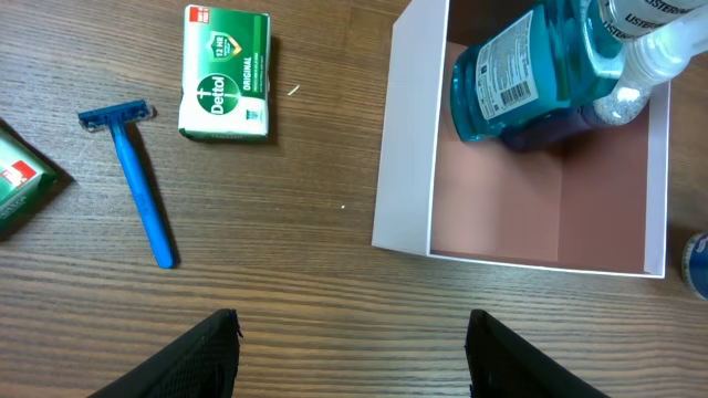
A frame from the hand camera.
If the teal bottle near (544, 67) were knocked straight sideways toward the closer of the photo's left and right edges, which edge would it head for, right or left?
right
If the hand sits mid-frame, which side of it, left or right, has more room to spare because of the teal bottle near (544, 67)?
left
